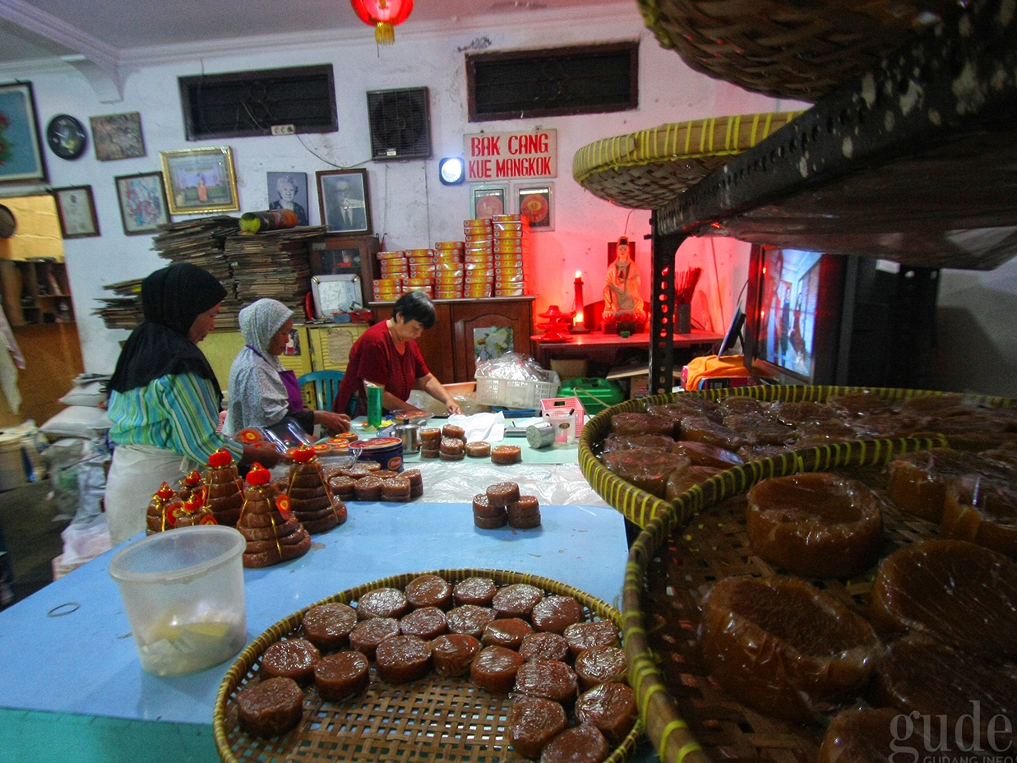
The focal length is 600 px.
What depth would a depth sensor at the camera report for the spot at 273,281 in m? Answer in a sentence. The spot at 273,281 appears at a camera distance of 2.65 m.
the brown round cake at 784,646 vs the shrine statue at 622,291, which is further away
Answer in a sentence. Between the shrine statue at 622,291 and the brown round cake at 784,646, the one that lies farther from the camera is the shrine statue.
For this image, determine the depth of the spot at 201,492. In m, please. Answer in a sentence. Seen from the camera, the spot at 201,492 lies at a depth of 1.10 m.
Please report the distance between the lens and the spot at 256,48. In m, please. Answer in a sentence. From the lens, the spot at 256,48 is about 2.74 m away.
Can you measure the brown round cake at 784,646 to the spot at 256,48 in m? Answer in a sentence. The distance from the brown round cake at 784,646 to the spot at 256,48 is 3.15 m.
